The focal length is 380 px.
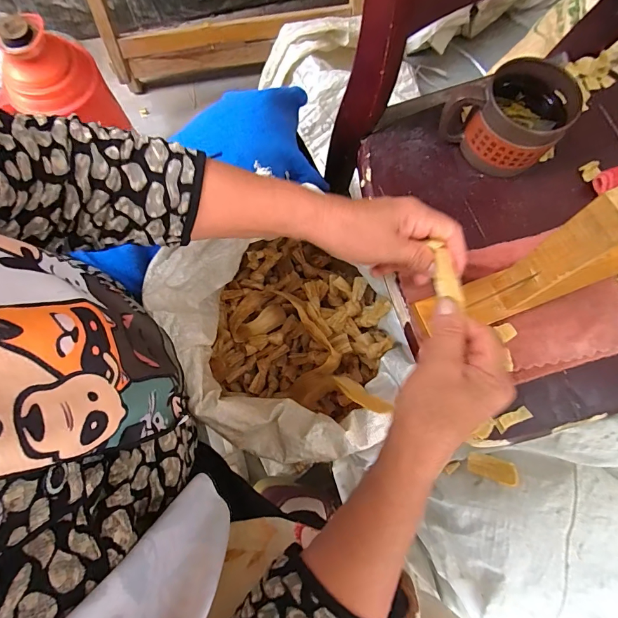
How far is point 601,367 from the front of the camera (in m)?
0.40

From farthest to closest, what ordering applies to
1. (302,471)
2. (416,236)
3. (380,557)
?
(302,471)
(416,236)
(380,557)

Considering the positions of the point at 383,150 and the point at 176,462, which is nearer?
the point at 176,462

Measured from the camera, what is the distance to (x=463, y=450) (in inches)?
20.93

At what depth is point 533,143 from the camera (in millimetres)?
394

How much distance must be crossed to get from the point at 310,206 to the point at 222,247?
151mm

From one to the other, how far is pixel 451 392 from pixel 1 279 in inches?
10.21

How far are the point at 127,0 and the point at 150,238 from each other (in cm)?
101.9

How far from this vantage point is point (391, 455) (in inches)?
9.92

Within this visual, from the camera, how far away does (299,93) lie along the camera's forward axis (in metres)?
0.45

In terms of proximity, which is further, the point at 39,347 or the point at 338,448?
the point at 338,448

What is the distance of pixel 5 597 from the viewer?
142 millimetres

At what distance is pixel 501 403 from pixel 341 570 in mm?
151

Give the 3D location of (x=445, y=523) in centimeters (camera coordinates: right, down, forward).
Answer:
(18.7, 29.5, 52.3)

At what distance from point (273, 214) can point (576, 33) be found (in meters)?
0.52

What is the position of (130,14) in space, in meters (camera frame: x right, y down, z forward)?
(-0.475, -0.781, 0.982)

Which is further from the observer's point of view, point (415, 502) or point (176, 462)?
point (176, 462)

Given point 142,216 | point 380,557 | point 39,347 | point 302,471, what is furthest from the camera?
point 302,471

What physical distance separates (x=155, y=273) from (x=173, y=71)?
0.81m

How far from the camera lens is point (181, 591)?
0.24 meters

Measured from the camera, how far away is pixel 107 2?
92.6 centimetres

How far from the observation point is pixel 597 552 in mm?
481

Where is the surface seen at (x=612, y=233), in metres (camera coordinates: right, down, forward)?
(0.197, -0.049, 0.249)
